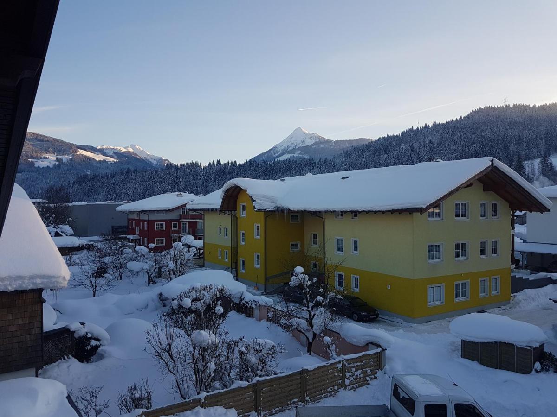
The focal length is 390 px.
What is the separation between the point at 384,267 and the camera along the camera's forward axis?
2420cm

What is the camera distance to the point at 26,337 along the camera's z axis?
1128cm

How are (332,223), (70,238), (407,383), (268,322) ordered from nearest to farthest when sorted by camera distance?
(407,383) < (268,322) < (332,223) < (70,238)

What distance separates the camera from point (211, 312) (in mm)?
16156

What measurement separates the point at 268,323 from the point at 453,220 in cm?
1300

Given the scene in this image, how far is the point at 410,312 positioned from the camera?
22.2m

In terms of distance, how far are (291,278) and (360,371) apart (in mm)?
6806

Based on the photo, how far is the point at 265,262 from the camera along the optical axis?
31609 millimetres

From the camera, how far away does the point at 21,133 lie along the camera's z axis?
3.41 m

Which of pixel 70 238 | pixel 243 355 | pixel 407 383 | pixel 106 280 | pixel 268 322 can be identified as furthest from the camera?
pixel 70 238

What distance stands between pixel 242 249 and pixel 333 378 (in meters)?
22.9

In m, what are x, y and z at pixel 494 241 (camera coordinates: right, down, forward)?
(14.70, 2.26, 26.44)

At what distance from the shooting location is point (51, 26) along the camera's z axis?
8.09 feet

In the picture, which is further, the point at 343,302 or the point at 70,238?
the point at 70,238

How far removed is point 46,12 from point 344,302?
2321 cm

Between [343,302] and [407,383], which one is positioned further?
[343,302]

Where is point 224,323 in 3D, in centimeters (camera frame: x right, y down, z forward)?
(-285, 613, 2067)

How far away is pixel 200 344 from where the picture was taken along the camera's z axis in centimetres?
1162

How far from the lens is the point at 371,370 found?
45.0 ft

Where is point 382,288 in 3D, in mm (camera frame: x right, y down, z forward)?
(6488, 5014, 24203)

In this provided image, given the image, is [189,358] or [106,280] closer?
[189,358]

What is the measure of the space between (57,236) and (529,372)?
60.0m

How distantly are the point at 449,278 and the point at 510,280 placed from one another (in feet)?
27.1
